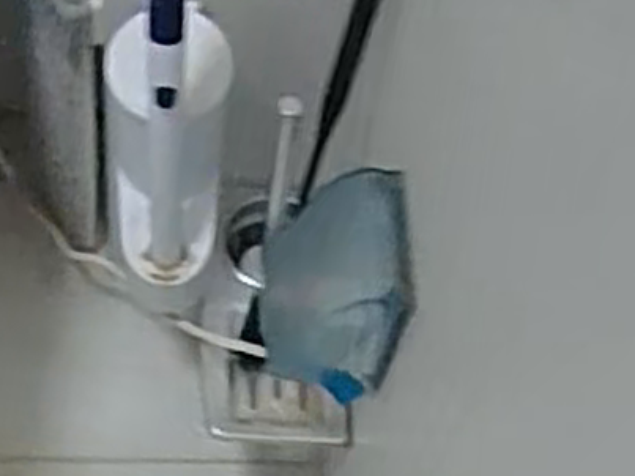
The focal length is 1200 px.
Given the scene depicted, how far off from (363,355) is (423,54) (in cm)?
21.2

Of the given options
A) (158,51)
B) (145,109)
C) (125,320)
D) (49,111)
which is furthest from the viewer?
(125,320)

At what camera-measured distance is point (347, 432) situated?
900mm

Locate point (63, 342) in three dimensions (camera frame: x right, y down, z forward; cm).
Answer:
(-23.5, 9.7, 109.8)

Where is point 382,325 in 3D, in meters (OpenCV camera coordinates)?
(0.039, 0.053, 0.736)

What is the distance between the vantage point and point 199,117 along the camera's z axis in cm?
82.8

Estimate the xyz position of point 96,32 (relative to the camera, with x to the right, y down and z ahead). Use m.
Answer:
(-0.166, -0.155, 0.899)

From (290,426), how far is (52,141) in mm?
323

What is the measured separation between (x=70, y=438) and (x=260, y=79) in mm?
374

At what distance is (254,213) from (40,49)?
0.734 ft

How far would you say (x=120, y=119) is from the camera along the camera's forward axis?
2.754 feet

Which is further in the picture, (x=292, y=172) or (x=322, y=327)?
(x=292, y=172)

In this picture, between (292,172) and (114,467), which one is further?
(114,467)

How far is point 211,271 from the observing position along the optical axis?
944 mm

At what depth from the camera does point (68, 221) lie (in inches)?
42.61

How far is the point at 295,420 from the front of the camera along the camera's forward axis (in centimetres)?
92.5

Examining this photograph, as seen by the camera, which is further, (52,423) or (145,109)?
(52,423)

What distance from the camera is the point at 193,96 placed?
32.84 inches

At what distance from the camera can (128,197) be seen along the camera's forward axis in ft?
2.923

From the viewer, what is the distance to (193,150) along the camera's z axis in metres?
0.849

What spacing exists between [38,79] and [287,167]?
248 millimetres

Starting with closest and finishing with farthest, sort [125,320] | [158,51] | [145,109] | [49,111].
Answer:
1. [158,51]
2. [145,109]
3. [49,111]
4. [125,320]

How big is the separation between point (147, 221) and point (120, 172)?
1.74 inches
